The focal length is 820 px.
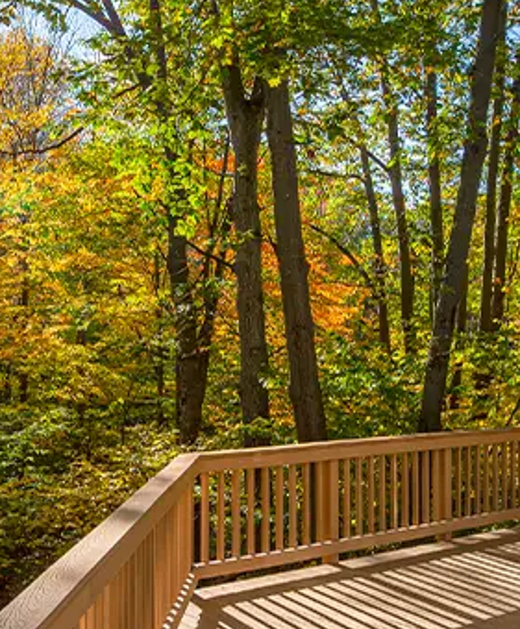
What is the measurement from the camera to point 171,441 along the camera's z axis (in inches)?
375

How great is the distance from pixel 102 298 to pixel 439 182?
16.0 feet

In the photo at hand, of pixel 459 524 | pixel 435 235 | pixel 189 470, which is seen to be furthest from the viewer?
pixel 435 235

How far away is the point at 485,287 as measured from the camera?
10948 mm

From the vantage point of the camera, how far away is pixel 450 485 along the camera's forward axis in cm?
632

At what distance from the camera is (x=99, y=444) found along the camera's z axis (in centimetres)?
1130

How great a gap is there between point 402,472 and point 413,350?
5.42 m

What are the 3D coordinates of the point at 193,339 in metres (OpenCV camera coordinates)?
(-0.79, 0.32, 10.35)

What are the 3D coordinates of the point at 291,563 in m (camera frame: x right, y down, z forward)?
(0.22, 1.71, 5.57)

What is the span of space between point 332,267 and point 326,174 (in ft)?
9.26

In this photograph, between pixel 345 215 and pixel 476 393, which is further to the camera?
pixel 345 215

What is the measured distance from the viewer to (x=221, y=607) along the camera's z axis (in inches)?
189

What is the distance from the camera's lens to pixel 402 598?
4888 millimetres

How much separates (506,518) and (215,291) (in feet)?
15.9

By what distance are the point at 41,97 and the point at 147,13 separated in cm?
442

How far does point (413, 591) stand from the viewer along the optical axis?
504 centimetres

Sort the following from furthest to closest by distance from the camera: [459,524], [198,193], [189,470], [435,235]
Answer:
[435,235] > [198,193] > [459,524] > [189,470]

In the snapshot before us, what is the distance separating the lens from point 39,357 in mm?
11163

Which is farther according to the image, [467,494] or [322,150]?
[322,150]

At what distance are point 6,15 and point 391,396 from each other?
533 cm

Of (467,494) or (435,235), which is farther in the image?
(435,235)

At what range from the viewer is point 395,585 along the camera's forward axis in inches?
204

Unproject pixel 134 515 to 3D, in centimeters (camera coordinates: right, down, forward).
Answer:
(-49, 79, 328)
